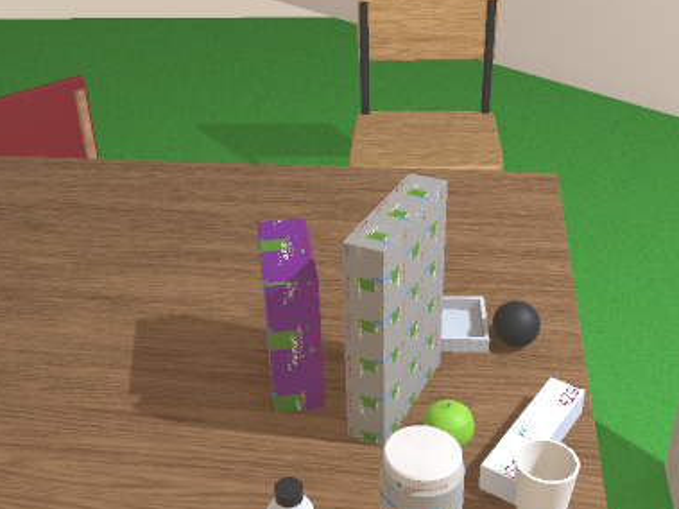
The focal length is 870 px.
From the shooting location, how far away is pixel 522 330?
1.222 m

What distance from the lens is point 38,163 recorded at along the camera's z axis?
1856 mm

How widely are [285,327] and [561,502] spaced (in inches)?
14.82

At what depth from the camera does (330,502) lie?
101.7 cm

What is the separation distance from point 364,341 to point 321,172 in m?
0.800

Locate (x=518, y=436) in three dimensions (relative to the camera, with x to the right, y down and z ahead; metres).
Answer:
(0.213, 0.217, 1.052)

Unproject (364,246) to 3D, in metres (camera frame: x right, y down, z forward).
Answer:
(0.027, -0.009, 0.954)

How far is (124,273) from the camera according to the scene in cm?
146.1

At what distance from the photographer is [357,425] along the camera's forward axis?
109.5 centimetres

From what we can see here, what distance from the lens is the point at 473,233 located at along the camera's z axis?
154.2 centimetres

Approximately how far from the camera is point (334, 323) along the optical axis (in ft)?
4.337

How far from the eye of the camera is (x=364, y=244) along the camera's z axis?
0.957m

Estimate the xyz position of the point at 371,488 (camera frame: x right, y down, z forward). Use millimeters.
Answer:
(38, 278, 1035)

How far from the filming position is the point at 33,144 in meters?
2.051

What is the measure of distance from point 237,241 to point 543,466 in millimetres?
747
